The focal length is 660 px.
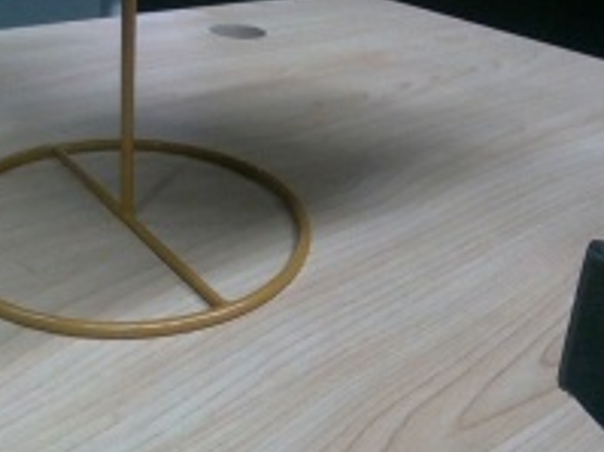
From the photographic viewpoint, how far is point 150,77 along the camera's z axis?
453 mm

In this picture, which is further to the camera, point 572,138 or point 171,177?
point 572,138

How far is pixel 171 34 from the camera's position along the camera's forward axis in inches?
21.56

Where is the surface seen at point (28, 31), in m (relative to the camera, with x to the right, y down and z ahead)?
(-0.223, -0.159, 0.516)

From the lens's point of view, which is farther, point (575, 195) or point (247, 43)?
point (247, 43)

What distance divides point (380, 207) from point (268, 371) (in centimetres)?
13.2

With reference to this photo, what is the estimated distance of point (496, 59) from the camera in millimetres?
590

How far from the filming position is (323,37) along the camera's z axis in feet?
1.940

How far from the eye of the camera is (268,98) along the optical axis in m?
0.442

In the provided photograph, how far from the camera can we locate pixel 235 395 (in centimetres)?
20.2

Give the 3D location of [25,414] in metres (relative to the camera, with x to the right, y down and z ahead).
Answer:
(-0.081, 0.055, 0.182)

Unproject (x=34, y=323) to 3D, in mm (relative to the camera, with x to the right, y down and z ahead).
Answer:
(-91, 33, 214)

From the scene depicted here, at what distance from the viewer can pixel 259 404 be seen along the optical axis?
200 millimetres

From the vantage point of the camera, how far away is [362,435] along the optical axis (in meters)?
0.197

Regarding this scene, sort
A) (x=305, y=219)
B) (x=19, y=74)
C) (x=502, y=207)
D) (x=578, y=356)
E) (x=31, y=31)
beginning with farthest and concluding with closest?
(x=31, y=31)
(x=19, y=74)
(x=502, y=207)
(x=305, y=219)
(x=578, y=356)

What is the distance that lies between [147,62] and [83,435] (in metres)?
0.357

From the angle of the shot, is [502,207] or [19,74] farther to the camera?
[19,74]

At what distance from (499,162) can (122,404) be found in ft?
0.896

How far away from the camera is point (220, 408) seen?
197 mm

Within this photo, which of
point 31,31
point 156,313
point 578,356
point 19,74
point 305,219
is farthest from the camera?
point 31,31

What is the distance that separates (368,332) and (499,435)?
5.6cm

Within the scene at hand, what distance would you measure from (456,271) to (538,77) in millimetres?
327

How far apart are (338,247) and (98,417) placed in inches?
5.28
